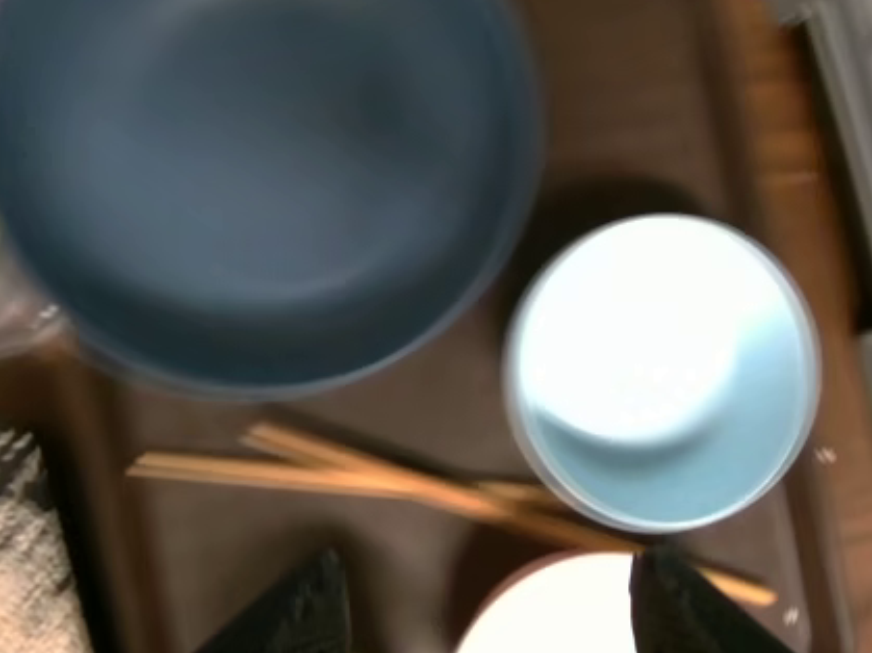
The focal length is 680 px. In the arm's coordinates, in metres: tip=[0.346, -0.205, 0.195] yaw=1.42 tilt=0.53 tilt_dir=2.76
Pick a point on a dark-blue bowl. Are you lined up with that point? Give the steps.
Dark-blue bowl: pixel (259, 127)
Where the gripper would land: (418, 449)
Error right in the picture: about -0.071 m
Error up in the picture: about 0.138 m
Picture right, in the arm's axes = (cos(yaw), sin(yaw)) = (cos(1.42), sin(1.42)) = (0.150, 0.989)
Picture up, in the arm's axes = (-sin(yaw), cos(yaw)) = (-0.989, 0.150)
Move = error right * picture right + error up * picture up = -0.071 * (0.150, 0.989) + 0.138 * (-0.989, 0.150) = (-0.147, -0.050) m
Goal = tip + move = (0.346, -0.205) + (-0.147, -0.050) = (0.199, -0.255) m
Length of the move = sqrt((-0.147)^2 + (-0.050)^2) = 0.155 m
Lined up (within 0.02 m)? 0.155 >= 0.02, so no
